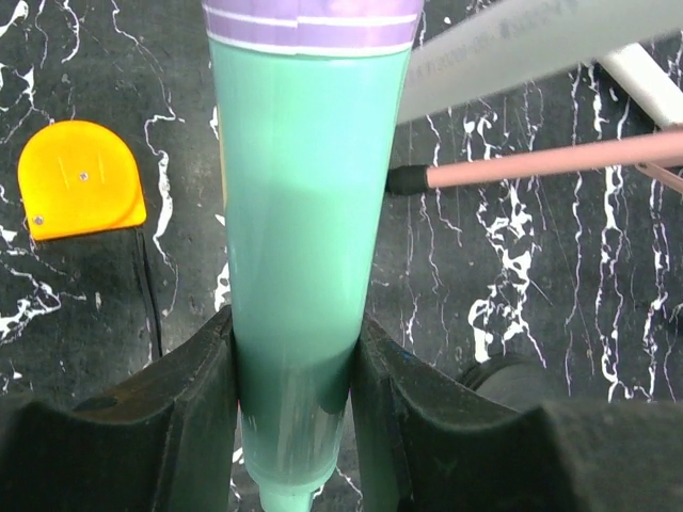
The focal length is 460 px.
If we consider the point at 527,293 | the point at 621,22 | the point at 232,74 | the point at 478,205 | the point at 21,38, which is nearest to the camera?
the point at 232,74

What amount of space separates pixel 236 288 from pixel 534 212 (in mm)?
317

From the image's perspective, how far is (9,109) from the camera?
22.2cm

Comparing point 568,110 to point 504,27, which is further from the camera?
point 568,110

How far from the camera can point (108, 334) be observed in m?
0.248

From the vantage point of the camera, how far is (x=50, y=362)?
236 millimetres

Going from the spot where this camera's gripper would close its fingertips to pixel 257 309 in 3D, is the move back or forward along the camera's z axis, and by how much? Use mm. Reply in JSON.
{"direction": "back", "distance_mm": 46}

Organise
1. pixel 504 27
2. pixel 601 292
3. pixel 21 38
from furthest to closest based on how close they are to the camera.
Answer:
pixel 601 292
pixel 21 38
pixel 504 27

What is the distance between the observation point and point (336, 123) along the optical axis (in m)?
0.078

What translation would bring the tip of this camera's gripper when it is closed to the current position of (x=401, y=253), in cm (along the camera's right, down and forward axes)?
(5.6, -2.1, 17.4)

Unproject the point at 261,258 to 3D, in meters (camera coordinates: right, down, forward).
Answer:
(-0.017, 0.001, 0.094)

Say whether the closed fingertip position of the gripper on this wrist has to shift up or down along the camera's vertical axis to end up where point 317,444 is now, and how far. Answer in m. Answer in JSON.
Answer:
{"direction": "down", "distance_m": 0.034}

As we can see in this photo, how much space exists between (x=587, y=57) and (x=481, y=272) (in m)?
0.236

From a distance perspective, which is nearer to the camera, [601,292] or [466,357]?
[466,357]

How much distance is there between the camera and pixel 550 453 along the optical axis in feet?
0.114

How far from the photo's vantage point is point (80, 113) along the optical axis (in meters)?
0.235

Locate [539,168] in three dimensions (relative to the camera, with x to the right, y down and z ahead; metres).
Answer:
(0.108, -0.048, 0.263)

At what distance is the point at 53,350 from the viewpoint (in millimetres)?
237

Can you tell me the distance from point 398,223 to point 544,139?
14.4 centimetres

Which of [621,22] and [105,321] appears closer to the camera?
[621,22]

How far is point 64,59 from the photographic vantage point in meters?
0.231

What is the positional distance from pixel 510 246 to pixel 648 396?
0.214m

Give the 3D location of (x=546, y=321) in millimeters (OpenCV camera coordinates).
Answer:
(163, 52, 380)

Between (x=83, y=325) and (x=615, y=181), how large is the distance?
41.5cm

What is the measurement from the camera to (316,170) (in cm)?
8.2

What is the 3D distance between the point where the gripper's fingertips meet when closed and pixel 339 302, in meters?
0.049

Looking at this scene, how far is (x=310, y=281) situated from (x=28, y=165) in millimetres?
190
